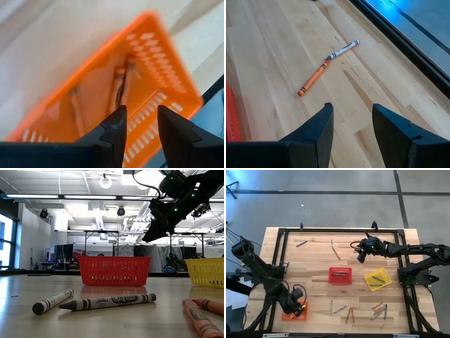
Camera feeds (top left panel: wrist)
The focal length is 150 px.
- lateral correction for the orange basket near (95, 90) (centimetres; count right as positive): -4.7
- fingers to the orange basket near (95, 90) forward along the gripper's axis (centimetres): 6.0
